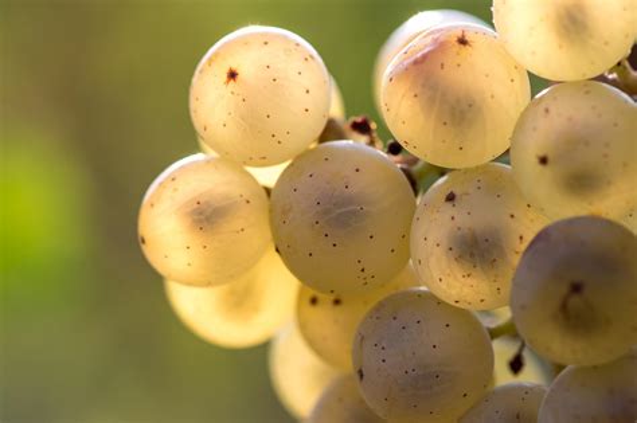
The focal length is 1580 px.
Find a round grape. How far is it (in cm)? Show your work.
Position in the image: (343, 218)
Opposite edges: (333, 141), (351, 292)
Size in pixels = √((351 − 333)² + (292 − 141)²) = 152 px
Physical size ≈ 1.5 cm
Depth = focal length × physical size / size in pixels = 1580 × 1.5 / 152 = 15.6 cm
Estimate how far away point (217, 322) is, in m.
0.18
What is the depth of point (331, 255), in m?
0.16
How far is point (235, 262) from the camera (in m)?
0.17
